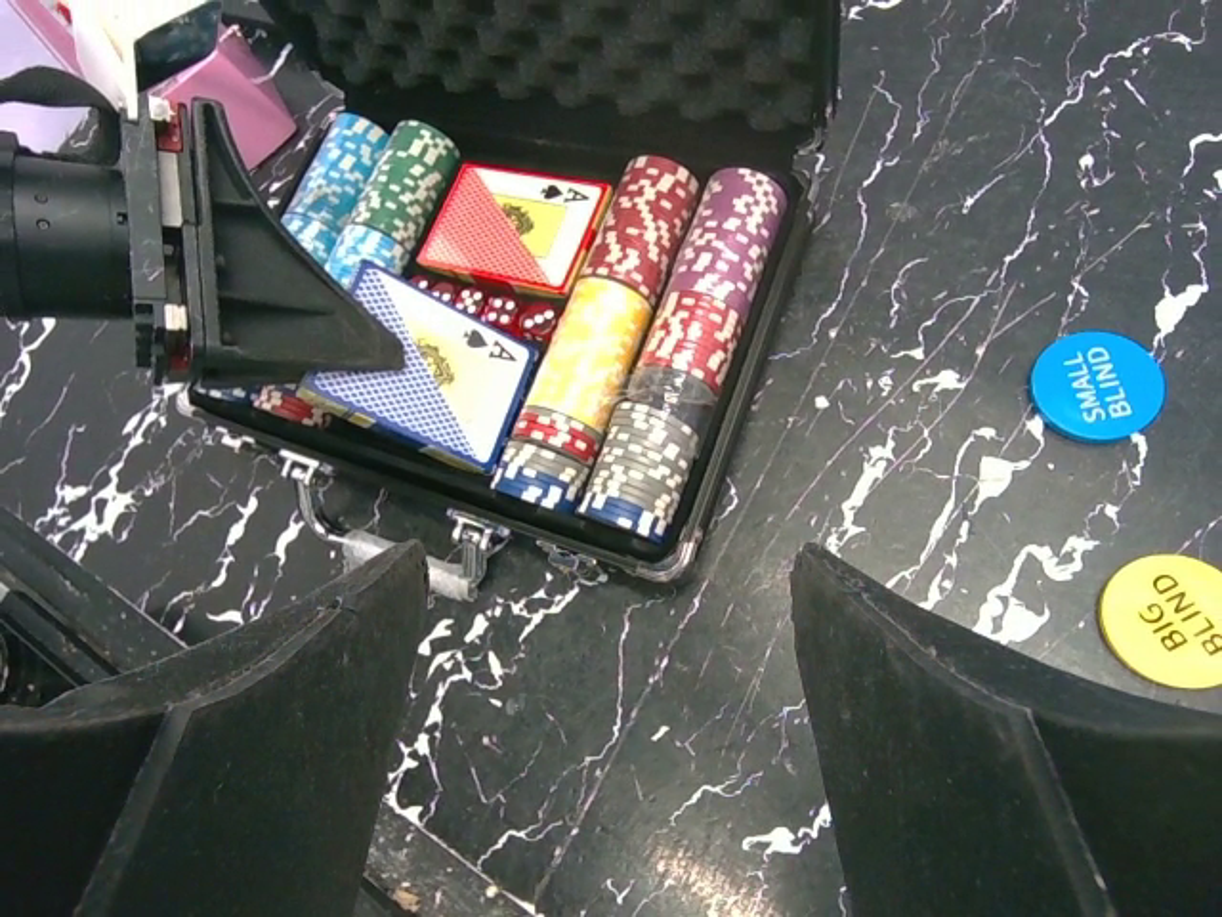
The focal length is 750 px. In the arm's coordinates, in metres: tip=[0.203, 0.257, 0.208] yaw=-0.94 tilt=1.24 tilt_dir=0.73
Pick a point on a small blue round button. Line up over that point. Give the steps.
Small blue round button: pixel (1096, 383)
Where the gripper would land: (728, 667)
Offset right in the image ≈ 0.163 m
Offset up in the image ≈ 0.113 m
Image right, in the arm's axes = (cos(yaw), sin(yaw)) = (cos(-0.94), sin(-0.94)) = (0.590, -0.808)
Image up, in the arm's axes = (-sin(yaw), cos(yaw)) = (0.808, 0.590)
Move = offset right * image right + offset up * image up = 0.163 * (0.590, -0.808) + 0.113 * (0.808, 0.590) = (0.187, -0.065) m
New position = tip + move = (0.203, 0.257) + (0.187, -0.065) = (0.390, 0.192) m
Length of the move = sqrt(0.187^2 + (-0.065)^2) = 0.198 m
Lined up already (within 0.02 m)? 0.198 >= 0.02, so no
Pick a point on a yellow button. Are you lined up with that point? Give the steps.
Yellow button: pixel (1159, 606)
Where the gripper would land: (728, 667)
Offset right in the image ≈ 0.167 m
Offset up in the image ≈ 0.018 m
Image right, in the arm's axes = (cos(yaw), sin(yaw)) = (cos(-0.94), sin(-0.94)) = (0.590, -0.808)
Image up, in the arm's axes = (-sin(yaw), cos(yaw)) = (0.808, 0.590)
Move = offset right * image right + offset up * image up = 0.167 * (0.590, -0.808) + 0.018 * (0.808, 0.590) = (0.113, -0.124) m
New position = tip + move = (0.203, 0.257) + (0.113, -0.124) = (0.316, 0.133) m
Length of the move = sqrt(0.113^2 + (-0.124)^2) = 0.168 m
Lined up (within 0.02 m)? 0.168 >= 0.02, so no
